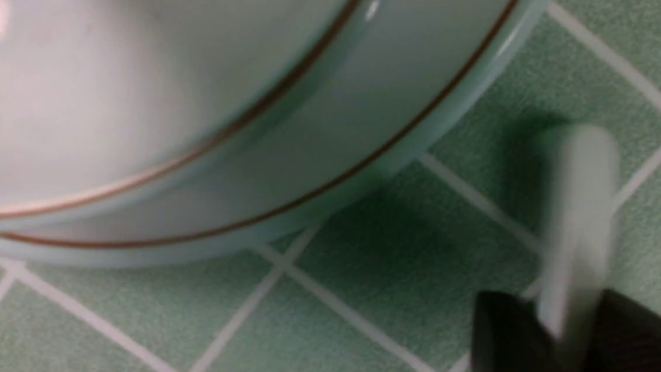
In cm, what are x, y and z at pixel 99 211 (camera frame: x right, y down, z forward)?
(-4.2, 0.5, 9.9)

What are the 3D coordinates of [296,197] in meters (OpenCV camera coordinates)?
(-0.006, 0.002, 0.095)

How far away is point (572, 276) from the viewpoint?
0.326 feet

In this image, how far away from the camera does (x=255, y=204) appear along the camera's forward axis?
9.6cm

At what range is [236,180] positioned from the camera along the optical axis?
0.097m

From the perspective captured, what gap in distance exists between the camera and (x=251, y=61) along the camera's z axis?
0.100m

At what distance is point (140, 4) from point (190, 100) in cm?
2.0

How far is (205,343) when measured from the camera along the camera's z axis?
12.3 centimetres

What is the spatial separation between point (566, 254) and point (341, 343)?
0.172 ft

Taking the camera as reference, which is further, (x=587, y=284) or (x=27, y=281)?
(x=27, y=281)

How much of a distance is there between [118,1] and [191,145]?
3.0 centimetres

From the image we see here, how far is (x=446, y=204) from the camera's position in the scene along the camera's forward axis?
0.111 m

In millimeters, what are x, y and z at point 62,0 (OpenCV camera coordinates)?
(-50, -35, 102)

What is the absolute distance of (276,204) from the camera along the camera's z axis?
95mm

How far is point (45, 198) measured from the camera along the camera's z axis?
0.101 m

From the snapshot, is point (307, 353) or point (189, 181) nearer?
point (189, 181)

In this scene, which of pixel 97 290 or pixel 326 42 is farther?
pixel 97 290

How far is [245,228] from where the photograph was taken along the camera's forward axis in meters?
0.095

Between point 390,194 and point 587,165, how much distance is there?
0.127ft

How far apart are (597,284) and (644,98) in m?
0.038
